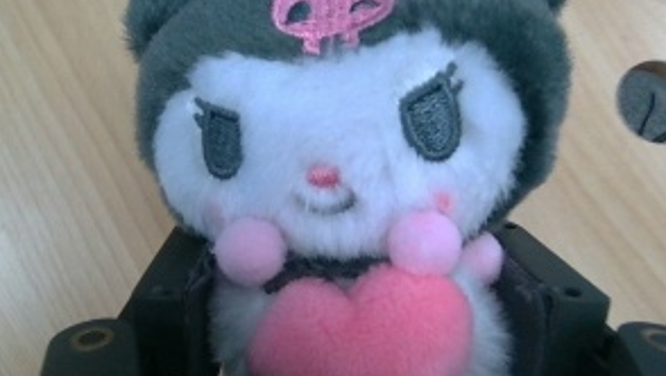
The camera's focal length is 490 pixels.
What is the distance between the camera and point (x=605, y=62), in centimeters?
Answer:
It's 30.4 cm away.
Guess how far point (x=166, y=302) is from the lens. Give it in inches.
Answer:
Roughly 2.7 in.
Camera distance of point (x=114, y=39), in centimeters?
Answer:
Depth: 28.7 cm.
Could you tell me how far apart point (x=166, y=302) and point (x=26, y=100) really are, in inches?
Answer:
roughly 10.5 in
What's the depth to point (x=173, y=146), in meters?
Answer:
The depth is 0.079 m.
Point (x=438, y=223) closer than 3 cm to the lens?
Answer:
nope
